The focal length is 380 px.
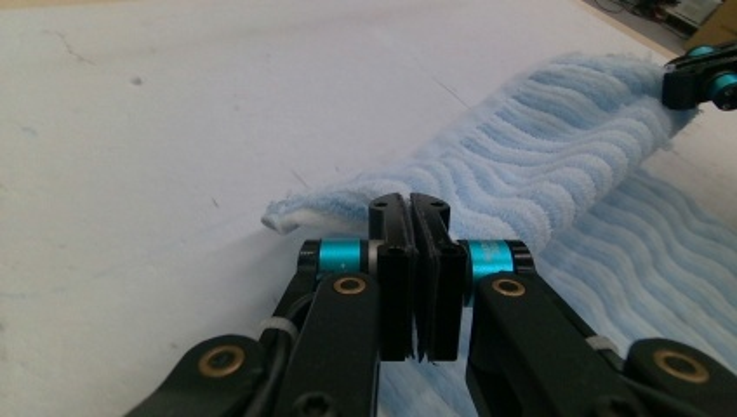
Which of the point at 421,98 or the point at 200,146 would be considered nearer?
the point at 200,146

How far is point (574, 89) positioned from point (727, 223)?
145mm

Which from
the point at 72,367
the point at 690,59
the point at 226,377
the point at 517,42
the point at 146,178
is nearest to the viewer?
the point at 226,377

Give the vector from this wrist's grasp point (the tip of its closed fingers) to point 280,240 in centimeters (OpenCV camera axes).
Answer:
(-5.0, 0.7, 5.8)

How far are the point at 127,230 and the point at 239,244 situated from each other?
0.151 ft

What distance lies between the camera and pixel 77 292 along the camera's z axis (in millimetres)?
139

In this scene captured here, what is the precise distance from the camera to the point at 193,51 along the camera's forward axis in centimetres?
24.5

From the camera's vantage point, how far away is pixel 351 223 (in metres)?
0.156

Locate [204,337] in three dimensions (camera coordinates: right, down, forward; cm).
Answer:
(-6.1, 4.8, 13.9)

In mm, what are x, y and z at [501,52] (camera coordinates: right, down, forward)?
(121, -142, 343)

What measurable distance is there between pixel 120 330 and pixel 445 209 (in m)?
0.123

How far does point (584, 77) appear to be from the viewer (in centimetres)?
22.4

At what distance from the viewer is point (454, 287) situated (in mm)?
80

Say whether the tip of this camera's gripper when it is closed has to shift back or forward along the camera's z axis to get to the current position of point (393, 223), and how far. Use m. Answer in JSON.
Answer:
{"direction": "back", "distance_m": 0.019}

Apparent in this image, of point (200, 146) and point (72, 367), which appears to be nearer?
point (72, 367)

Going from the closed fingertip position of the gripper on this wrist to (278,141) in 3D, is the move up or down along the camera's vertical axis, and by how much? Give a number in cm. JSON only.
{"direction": "up", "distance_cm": 4.5}

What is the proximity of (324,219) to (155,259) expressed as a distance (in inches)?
2.78

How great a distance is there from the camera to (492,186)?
0.203 meters

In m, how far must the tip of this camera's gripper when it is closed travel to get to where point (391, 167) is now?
0.106

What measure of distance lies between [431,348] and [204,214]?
0.129 m

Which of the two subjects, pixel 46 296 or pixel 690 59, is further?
pixel 690 59

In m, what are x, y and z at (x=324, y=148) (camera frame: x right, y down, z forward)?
(-0.025, -0.034, 0.215)

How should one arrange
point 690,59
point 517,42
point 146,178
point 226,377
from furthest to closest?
point 517,42, point 690,59, point 146,178, point 226,377

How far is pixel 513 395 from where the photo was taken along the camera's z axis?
6.7 cm

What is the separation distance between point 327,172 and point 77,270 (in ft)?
0.383

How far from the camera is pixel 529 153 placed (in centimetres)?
22.4

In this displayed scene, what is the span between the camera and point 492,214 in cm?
18.4
